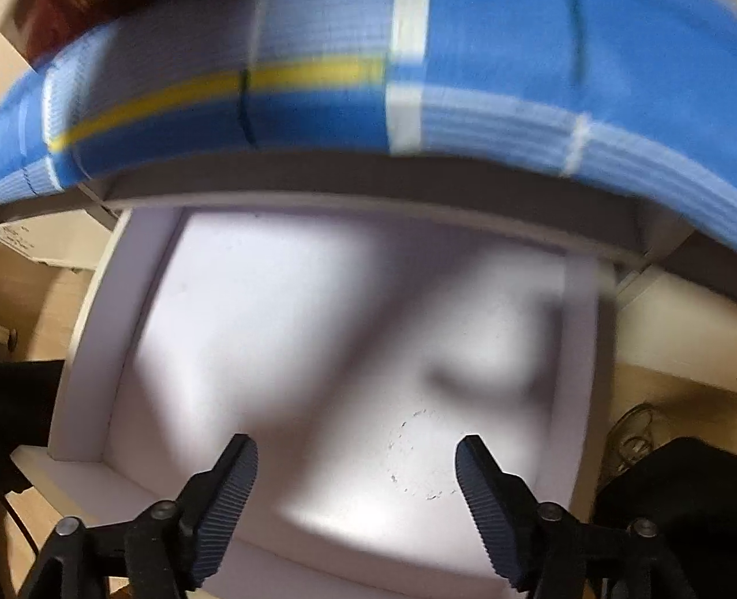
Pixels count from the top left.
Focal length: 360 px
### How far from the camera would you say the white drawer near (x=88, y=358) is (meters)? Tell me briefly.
It's 0.270 m away.

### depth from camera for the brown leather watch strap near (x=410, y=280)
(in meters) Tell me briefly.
I can't find the brown leather watch strap in this picture.

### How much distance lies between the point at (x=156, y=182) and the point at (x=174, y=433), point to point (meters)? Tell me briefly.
My estimate is 0.227 m.

